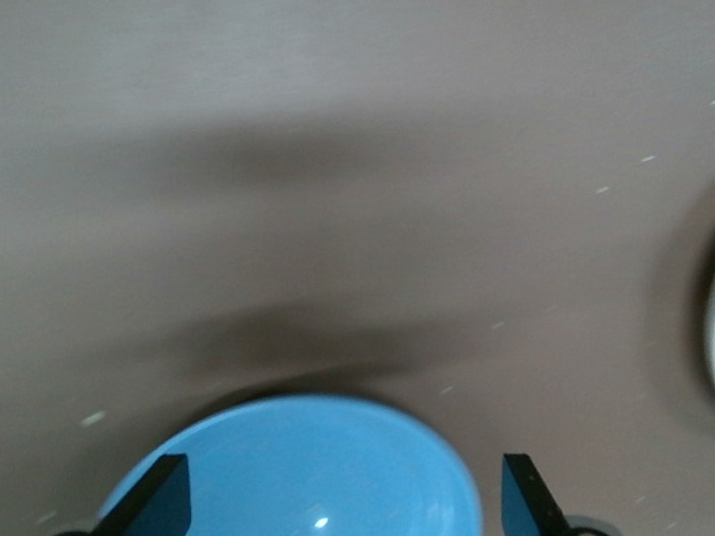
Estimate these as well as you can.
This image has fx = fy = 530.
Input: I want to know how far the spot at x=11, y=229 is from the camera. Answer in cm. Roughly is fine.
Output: 24 cm
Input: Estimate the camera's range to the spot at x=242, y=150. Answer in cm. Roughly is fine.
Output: 24 cm
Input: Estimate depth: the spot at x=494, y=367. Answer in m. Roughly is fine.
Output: 0.29 m
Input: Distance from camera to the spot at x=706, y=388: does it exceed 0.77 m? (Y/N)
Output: N
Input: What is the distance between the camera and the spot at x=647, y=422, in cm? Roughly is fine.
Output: 32 cm
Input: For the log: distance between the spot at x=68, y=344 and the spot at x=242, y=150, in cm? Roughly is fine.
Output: 12 cm
